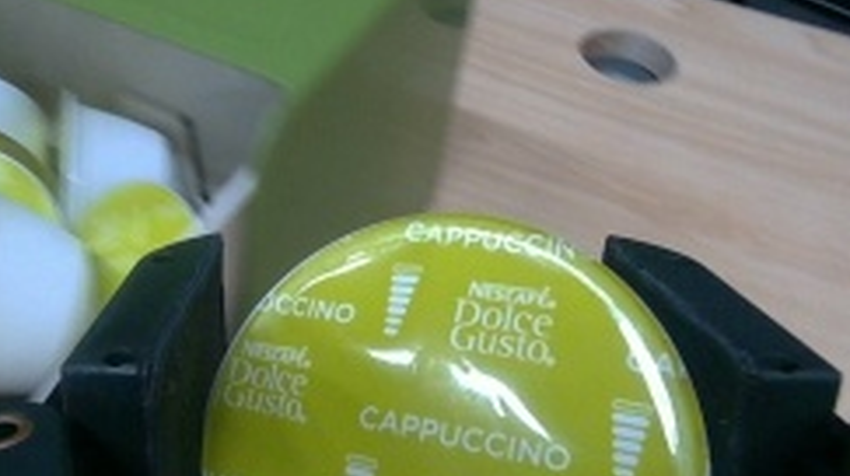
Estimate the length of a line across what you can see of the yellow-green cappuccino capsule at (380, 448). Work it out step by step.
True size ≈ 4.9 cm
Opposite edges: (204, 448), (704, 448)
Size in the image = 704 - 204 = 500 px
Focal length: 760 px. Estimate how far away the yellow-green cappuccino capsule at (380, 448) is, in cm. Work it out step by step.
Distance from the camera = focal length * true size / size in the image = 760 * 4.9 / 500 = 7.4 cm
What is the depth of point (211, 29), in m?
0.169
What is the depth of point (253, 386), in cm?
8.1
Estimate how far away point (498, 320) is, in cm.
7.5
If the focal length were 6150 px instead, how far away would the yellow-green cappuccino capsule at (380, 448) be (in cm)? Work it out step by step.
Distance from the camera = focal length * true size / size in the image = 6150 * 4.9 / 500 = 60.3 cm
